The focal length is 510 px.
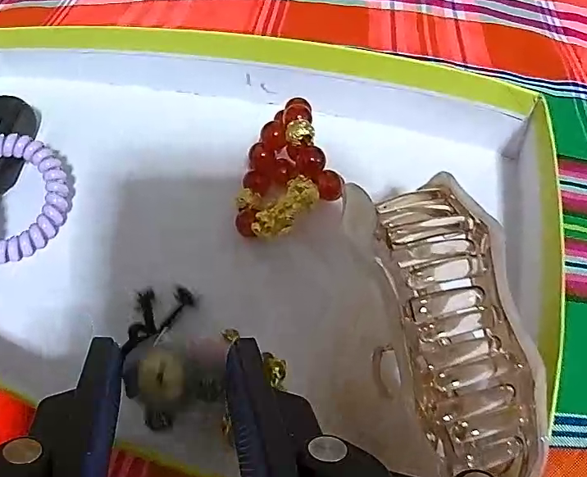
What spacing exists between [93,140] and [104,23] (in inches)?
4.23

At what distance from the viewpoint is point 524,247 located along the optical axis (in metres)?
0.16

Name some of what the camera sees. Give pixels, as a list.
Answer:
- purple coil tie (43, 203)
- small dark charm (174, 379)
- red bead bracelet (284, 170)

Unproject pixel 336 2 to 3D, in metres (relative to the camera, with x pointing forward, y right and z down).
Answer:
(0.260, 0.029, -0.129)

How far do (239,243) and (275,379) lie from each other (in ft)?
0.17

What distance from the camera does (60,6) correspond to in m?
0.28

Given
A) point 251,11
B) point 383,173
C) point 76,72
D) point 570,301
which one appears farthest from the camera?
point 251,11

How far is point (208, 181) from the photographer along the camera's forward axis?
188 millimetres

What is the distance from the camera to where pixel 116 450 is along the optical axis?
136 mm

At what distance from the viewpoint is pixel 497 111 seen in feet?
0.60

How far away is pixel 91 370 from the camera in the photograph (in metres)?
0.10

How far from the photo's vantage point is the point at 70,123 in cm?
20.9

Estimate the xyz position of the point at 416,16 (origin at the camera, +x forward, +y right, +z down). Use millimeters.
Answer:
(252, 72, -118)

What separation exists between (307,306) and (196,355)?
3.8 centimetres

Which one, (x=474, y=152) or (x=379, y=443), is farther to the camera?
(x=474, y=152)

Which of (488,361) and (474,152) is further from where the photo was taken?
(474,152)

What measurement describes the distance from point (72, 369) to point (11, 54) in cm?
17.5

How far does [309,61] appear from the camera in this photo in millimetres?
191
